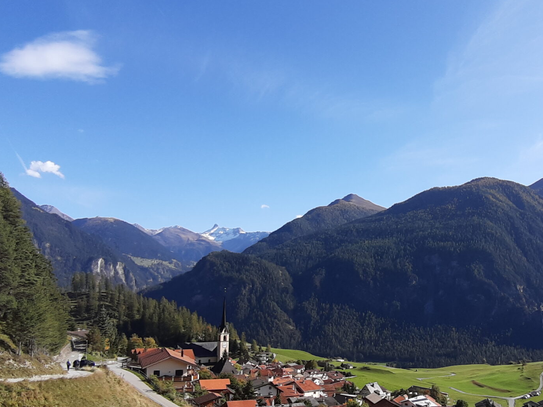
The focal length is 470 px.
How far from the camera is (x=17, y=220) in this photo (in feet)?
178

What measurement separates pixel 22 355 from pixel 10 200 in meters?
21.3

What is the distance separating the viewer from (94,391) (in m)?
32.3

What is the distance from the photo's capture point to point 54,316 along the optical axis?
49458mm

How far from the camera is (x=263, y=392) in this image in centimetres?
6811

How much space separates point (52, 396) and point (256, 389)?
145 feet

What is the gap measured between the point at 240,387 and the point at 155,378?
32.5 feet

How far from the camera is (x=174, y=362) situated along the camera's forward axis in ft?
211

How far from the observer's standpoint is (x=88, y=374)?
116 feet

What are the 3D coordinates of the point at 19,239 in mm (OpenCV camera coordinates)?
(-23237, 3807, 49929)

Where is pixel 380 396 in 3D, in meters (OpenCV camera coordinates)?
(18.43, 32.53, 74.95)

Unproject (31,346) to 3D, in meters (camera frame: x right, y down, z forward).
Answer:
(-18.84, 11.80, 41.37)

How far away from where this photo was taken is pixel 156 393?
4488 cm

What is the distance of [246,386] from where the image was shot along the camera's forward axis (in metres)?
57.9

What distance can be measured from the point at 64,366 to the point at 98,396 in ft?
43.8

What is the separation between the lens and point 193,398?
182 feet
